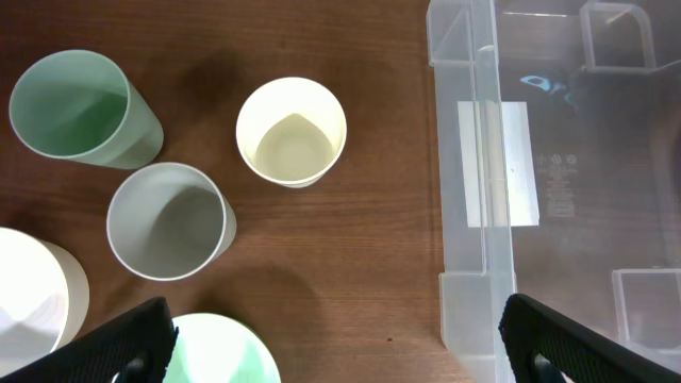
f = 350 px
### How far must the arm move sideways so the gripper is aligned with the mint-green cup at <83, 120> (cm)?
21 cm to the left.

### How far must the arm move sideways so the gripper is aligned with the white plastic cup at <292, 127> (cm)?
4 cm to the left.

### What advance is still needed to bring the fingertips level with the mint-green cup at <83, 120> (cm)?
Still 21 cm.

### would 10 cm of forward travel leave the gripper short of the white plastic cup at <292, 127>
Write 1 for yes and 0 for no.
1

